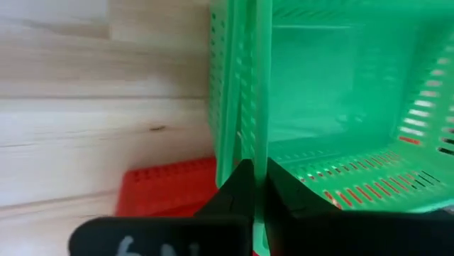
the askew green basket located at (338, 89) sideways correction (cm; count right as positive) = 9.5
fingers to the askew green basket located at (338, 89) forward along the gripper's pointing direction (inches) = 4.9
